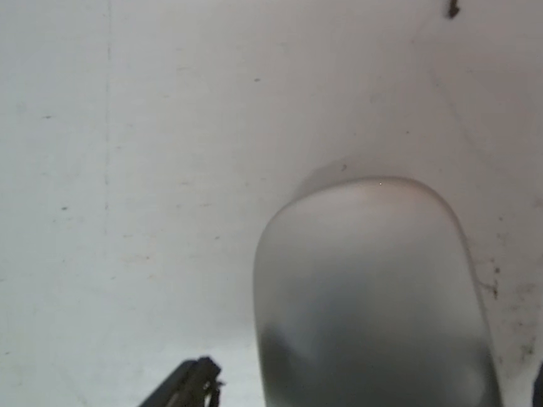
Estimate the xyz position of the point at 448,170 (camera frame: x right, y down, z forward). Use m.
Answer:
(0.049, -0.008, 0.108)

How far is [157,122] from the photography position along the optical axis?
0.130 m

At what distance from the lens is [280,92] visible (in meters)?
0.118

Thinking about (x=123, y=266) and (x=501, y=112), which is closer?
(x=501, y=112)

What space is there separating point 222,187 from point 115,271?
0.135ft

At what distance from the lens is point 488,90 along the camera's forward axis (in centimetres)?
10.1

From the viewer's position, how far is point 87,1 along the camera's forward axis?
5.11 inches

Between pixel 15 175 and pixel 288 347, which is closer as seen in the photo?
pixel 288 347

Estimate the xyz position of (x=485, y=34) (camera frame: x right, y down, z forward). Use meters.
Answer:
(0.057, -0.042, 0.099)

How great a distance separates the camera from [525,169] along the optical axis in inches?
4.02

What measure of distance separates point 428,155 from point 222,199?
0.198ft

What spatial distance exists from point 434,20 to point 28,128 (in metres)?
0.123

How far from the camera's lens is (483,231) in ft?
0.355

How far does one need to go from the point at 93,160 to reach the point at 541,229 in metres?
0.130

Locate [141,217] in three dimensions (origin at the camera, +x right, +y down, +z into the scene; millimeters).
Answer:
(-36, 3, 136)

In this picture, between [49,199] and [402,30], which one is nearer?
[402,30]

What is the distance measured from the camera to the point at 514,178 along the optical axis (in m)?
0.103

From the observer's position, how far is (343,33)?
0.361 feet

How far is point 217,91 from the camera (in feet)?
0.404

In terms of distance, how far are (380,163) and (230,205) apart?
0.147 ft

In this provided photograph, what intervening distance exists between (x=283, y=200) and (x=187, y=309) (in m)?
0.043
